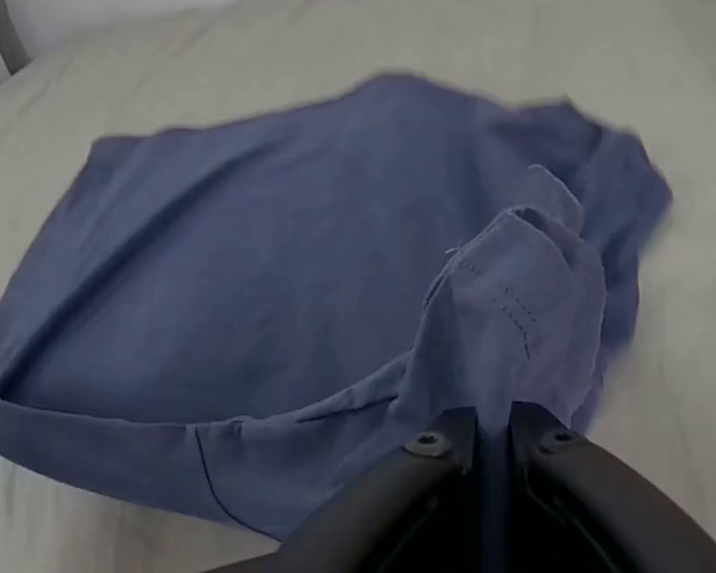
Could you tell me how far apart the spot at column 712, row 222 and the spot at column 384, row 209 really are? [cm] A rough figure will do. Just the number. 24
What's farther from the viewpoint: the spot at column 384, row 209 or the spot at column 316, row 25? spot at column 316, row 25
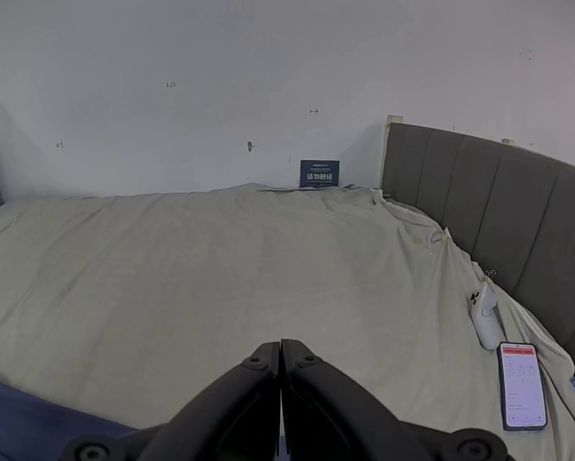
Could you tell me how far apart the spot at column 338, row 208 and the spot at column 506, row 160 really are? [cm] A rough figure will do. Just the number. 53
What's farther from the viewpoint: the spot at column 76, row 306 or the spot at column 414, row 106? spot at column 414, row 106
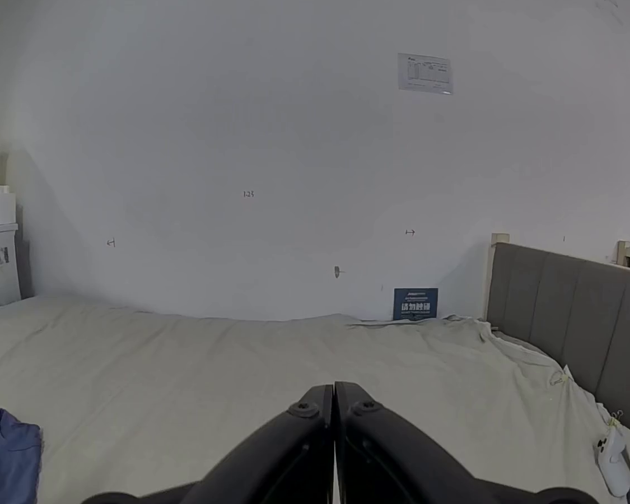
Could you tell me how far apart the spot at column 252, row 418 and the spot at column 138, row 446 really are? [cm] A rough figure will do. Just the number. 22
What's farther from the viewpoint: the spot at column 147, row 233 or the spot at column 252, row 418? spot at column 147, row 233
